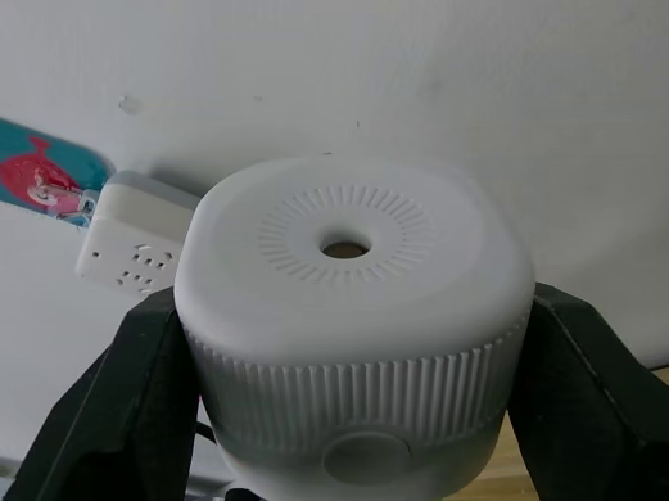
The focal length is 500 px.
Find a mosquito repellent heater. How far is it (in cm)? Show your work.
Position in the image: (352, 292)
Endpoints: (186, 332), (523, 332)
Size in the image = 523 − 186 = 337 px
Actual size ≈ 4.9 cm
Distance from the camera = focal length × actual size / size in the image = 500 × 4.9 / 337 = 7.3 cm
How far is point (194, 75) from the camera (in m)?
0.195
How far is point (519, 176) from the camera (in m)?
0.217
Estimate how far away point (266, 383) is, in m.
0.067
